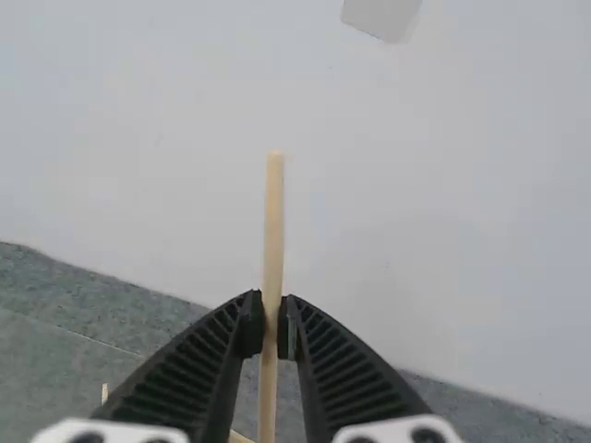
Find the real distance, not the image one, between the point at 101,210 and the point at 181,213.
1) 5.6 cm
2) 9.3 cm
2
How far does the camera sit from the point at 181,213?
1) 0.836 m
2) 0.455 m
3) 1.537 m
2
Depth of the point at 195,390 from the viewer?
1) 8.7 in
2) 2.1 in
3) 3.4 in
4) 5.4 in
3
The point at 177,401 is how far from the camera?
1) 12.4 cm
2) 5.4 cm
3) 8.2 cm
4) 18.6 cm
3
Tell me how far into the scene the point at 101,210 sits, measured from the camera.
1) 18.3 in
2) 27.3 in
1
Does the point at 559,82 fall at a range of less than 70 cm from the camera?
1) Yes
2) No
1
